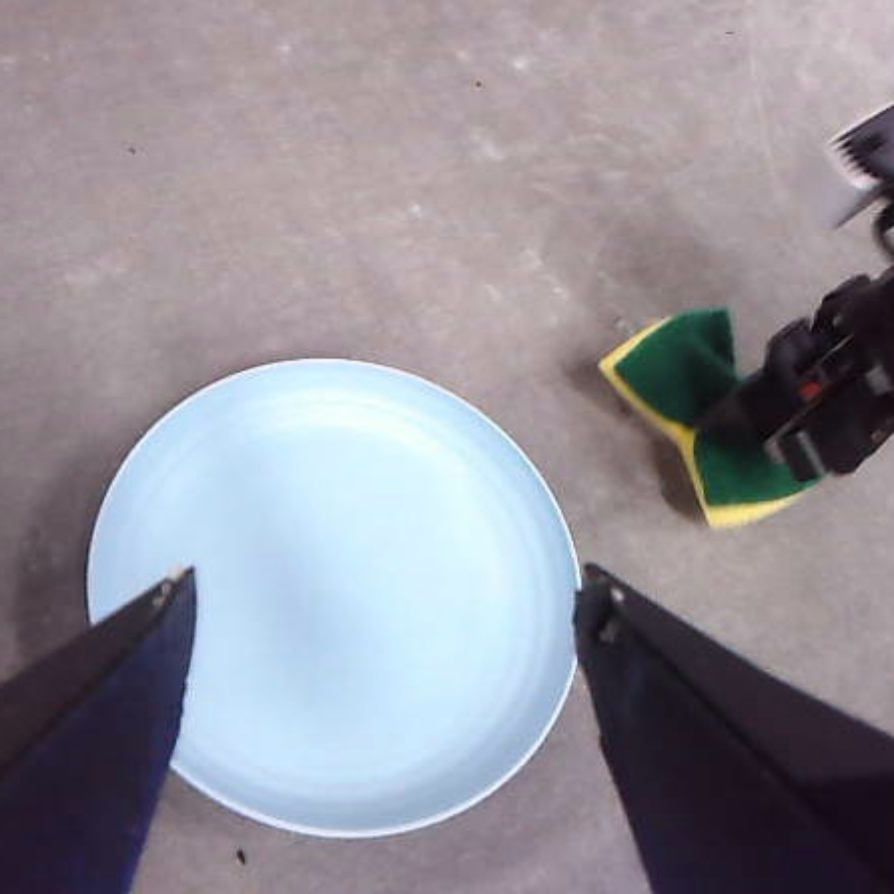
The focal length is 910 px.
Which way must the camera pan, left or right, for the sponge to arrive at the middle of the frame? Right.
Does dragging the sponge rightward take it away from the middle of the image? Yes.
